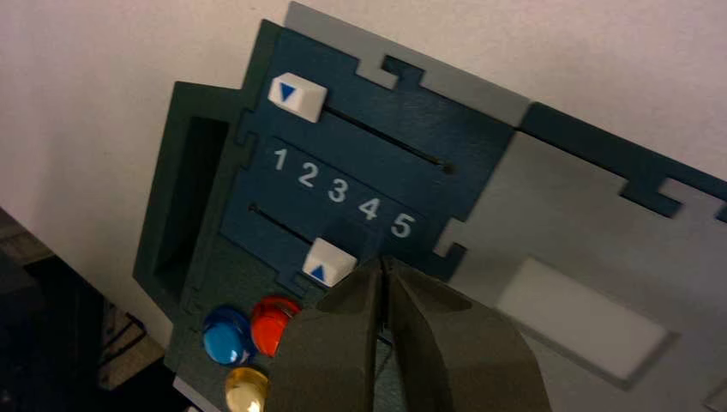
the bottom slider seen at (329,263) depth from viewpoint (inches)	5.6
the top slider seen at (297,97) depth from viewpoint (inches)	5.2
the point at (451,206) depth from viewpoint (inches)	5.3
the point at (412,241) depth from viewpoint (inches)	5.6
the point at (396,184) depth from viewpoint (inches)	5.5
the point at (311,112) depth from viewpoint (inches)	5.5
